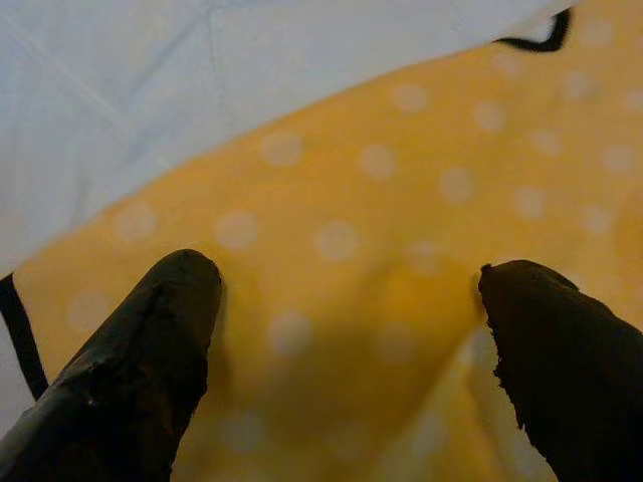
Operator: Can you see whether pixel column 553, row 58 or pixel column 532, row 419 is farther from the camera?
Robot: pixel column 553, row 58
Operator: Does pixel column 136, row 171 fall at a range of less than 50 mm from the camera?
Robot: no
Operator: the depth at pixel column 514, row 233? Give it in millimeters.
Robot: 116
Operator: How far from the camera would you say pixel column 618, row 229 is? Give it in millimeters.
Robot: 119
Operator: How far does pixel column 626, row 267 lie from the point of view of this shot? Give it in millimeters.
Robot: 116
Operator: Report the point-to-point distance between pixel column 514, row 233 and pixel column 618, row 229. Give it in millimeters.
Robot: 32
